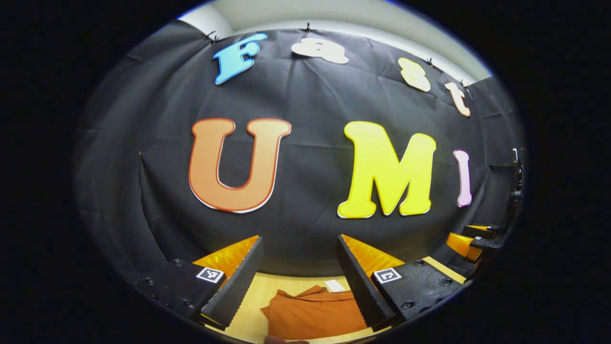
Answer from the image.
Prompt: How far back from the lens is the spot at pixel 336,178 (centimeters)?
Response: 42.8 centimeters or so.

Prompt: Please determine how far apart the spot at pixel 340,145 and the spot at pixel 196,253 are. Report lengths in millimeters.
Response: That's roughly 734 millimeters.

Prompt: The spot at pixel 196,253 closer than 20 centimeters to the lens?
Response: nope

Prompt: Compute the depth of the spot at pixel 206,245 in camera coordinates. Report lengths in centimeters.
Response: 43.2 centimeters.

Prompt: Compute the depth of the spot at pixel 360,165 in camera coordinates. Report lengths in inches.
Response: That's 16.7 inches.

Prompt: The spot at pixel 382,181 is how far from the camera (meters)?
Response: Depth: 0.426 meters.

